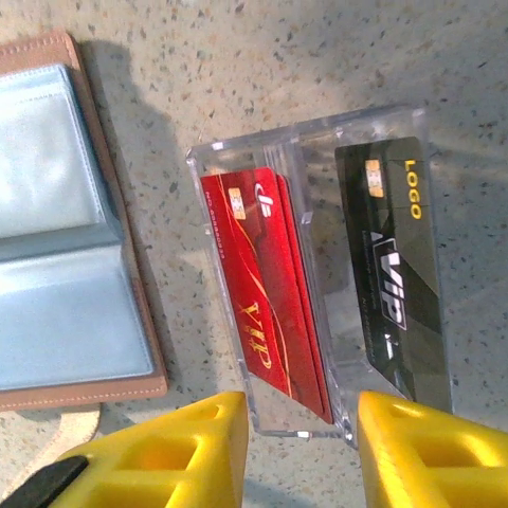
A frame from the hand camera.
1. Would pulling the black credit card @ column 382, row 174 toward the red credit card @ column 248, row 201 mean dragging it to the left in the image?
Options: no | yes
yes
2. If the robot finishes with the black credit card @ column 382, row 174 and moves on to the red credit card @ column 248, row 201, is its sideways motion in the image to the right or left?
Options: left | right
left
